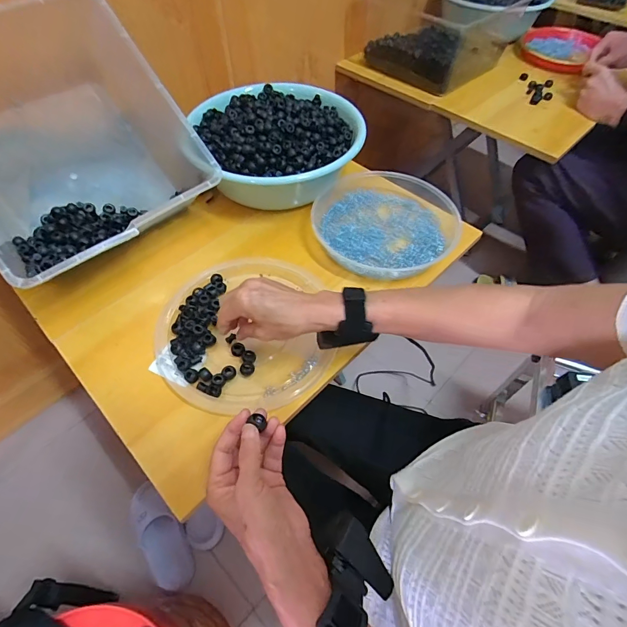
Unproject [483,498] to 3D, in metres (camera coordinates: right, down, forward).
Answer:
(0.119, 0.130, 0.264)

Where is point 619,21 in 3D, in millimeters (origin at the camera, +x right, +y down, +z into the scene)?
(958, -913, 1202)

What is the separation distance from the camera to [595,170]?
82.4 centimetres

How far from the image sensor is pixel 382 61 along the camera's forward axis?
0.914 meters

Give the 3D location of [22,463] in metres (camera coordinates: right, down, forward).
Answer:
(-0.704, 0.364, 0.887)

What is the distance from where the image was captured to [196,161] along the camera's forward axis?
558mm

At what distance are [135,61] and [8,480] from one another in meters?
0.947

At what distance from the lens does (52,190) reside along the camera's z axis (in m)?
0.580

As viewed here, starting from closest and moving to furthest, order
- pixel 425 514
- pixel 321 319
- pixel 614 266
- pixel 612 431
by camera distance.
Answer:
pixel 612 431 < pixel 425 514 < pixel 321 319 < pixel 614 266

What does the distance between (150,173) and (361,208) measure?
38.1 centimetres

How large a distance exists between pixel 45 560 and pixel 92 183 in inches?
28.37

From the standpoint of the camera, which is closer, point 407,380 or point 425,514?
point 425,514

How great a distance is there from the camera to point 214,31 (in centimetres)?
66.6

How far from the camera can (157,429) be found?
1.408ft

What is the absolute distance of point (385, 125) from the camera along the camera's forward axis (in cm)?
156.6

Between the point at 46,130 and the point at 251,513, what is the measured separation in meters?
0.645

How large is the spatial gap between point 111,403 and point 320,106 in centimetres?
60.5

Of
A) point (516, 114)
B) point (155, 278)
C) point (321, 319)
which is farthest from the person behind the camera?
point (516, 114)

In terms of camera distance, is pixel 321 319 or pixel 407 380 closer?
pixel 321 319

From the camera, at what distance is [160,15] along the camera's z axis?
604 mm

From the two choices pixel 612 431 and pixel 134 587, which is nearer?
pixel 612 431

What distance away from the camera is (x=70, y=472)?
92.7 cm

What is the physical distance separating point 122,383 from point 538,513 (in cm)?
44.6
